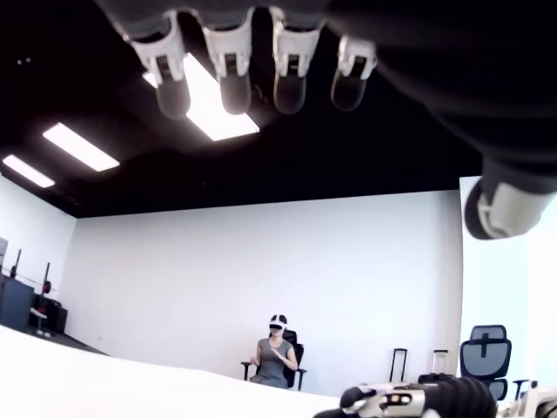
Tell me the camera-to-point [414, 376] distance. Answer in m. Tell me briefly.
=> Around 3.32 meters.
